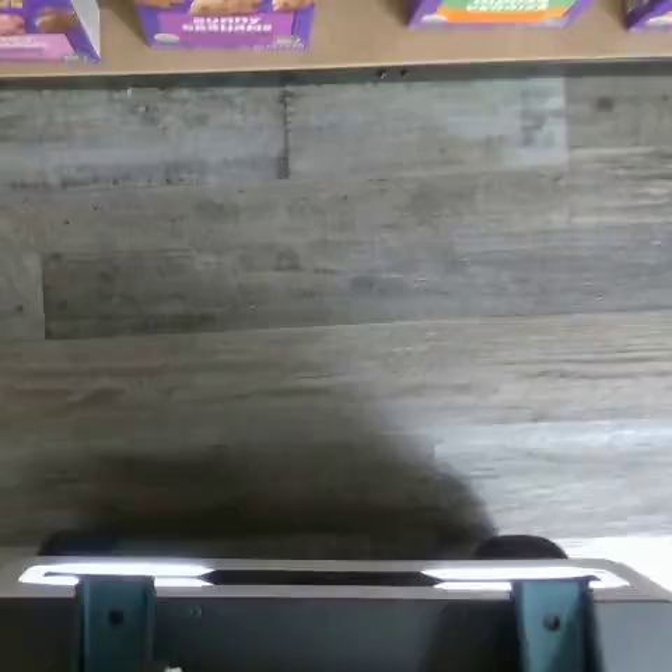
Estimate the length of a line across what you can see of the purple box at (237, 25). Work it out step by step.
Actual span ~ 13.5 cm
Endpoints: (143, 25), (311, 25)
Apparent span = 311 - 143 = 168 px
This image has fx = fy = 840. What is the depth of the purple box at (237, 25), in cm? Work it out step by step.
Distance from the camera = focal length * actual span / apparent span = 840 * 13.5 / 168 = 67.5 cm
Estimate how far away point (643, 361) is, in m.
0.801
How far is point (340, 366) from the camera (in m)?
0.801
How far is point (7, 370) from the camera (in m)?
0.808
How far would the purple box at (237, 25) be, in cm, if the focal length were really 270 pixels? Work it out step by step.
Distance from the camera = focal length * actual span / apparent span = 270 * 13.5 / 168 = 21.7 cm
